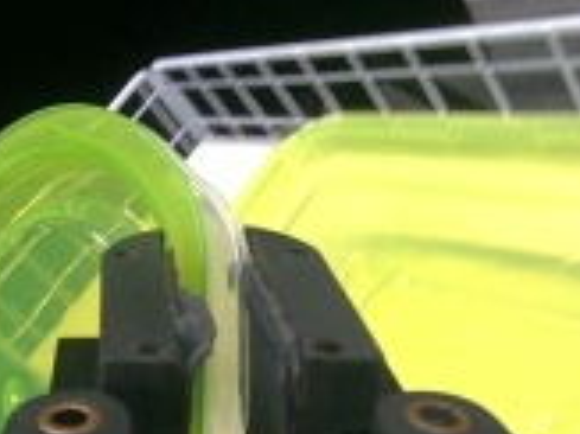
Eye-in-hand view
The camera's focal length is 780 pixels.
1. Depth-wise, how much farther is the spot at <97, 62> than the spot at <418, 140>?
41.4 inches
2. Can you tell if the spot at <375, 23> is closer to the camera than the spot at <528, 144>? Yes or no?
no
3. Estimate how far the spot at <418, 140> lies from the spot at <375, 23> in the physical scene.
48.9 inches
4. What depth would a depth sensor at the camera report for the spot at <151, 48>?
54.1 inches
